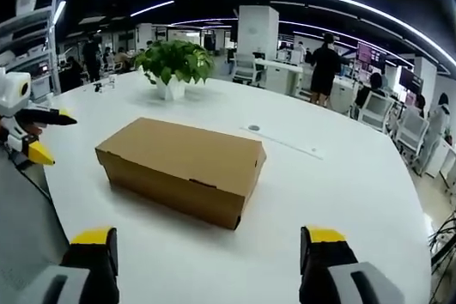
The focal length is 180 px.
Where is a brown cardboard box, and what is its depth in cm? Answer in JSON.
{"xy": [198, 171], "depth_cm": 26.7}
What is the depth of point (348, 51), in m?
4.04
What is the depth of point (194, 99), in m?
0.85
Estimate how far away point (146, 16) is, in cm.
520.4
